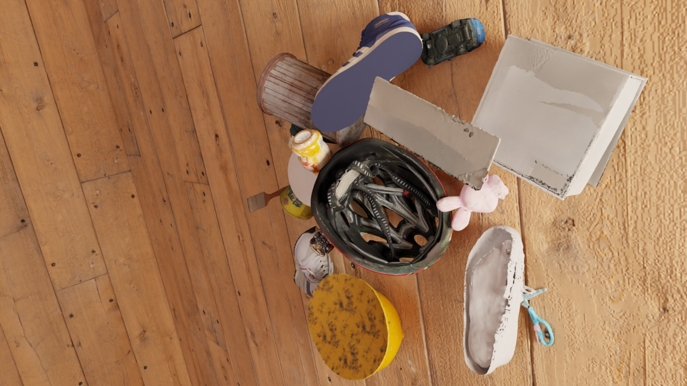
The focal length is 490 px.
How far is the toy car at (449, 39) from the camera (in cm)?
76.3
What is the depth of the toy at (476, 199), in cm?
80.0
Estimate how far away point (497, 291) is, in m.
0.77
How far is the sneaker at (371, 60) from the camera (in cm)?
84.7
